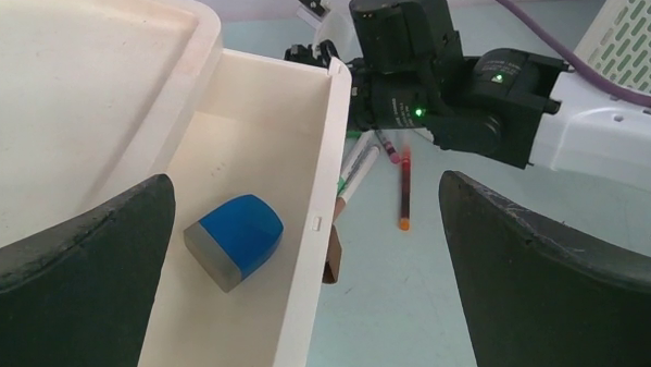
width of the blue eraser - 5.4cm
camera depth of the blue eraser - 28.1cm
